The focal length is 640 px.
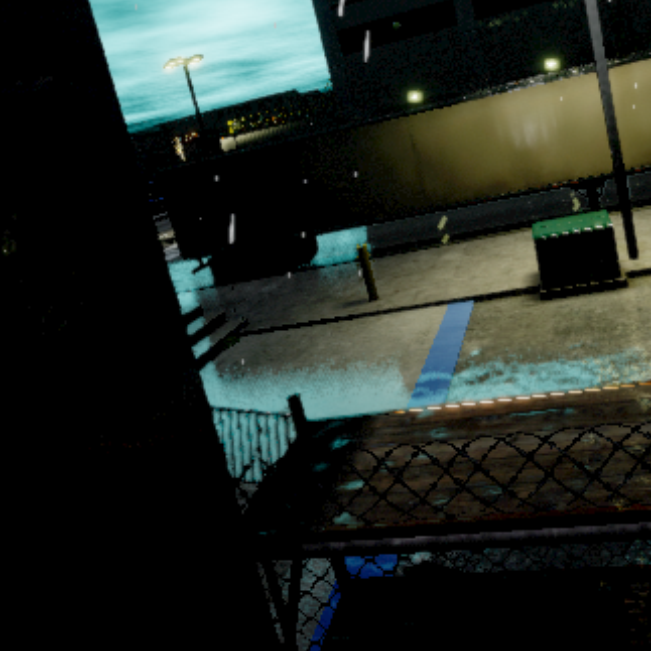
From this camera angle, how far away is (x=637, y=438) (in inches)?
108

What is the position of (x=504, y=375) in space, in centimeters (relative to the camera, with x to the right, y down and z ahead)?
(246, 67, 875)

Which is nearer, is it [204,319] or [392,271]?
[204,319]

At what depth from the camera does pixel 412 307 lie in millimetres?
12557

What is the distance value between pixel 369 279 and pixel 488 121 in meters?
5.66

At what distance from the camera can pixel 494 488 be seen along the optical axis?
2.73 meters

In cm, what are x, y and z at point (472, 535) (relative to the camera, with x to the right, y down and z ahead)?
(54, 74, 241)

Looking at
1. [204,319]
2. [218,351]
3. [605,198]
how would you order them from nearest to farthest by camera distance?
[218,351]
[204,319]
[605,198]

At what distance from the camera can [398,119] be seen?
16.2 metres

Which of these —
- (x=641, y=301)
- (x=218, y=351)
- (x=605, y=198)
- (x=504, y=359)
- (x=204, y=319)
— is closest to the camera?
(x=504, y=359)

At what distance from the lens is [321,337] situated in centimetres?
1244

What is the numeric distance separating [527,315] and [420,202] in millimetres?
6868

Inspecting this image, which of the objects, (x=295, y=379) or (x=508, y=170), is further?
(x=508, y=170)

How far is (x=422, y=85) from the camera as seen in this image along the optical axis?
35456mm

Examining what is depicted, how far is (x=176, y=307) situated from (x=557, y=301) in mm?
9077

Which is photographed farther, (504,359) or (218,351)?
(218,351)

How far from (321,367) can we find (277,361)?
1196 millimetres

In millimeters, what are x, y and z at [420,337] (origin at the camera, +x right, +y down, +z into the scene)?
(1639, 182, 10964)

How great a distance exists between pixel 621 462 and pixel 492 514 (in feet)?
1.94

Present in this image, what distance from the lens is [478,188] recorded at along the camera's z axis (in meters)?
16.2

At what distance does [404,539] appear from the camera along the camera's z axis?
2.51 meters

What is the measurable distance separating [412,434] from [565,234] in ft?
28.0

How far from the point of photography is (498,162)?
51.7 ft
